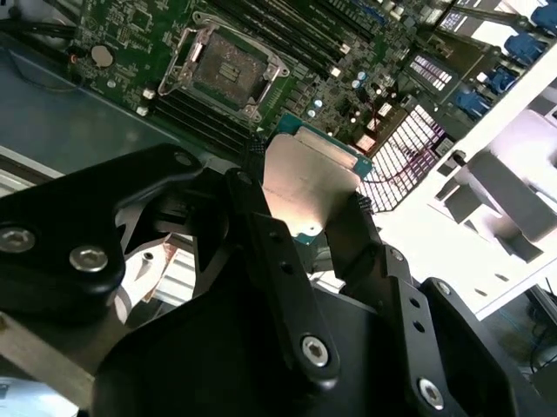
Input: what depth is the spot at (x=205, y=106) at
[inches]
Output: 14.2 in
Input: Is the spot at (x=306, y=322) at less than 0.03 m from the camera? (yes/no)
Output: no
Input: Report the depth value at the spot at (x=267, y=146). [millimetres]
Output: 138 mm
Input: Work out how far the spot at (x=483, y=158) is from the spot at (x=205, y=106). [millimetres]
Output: 321 mm
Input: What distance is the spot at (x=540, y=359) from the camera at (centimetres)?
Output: 196.1 cm
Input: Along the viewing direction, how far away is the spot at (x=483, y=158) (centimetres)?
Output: 39.9 cm
